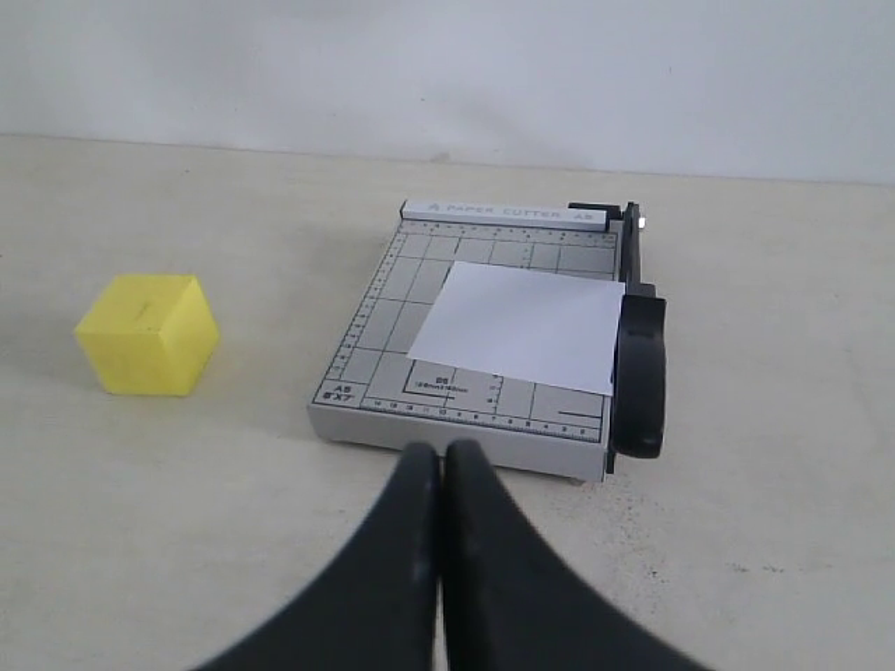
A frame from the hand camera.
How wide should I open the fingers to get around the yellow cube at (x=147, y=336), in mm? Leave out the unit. 94
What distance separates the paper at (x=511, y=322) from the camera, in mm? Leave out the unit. 456
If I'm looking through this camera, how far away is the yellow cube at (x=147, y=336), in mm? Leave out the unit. 445
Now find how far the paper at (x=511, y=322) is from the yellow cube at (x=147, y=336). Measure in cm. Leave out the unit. 23.5
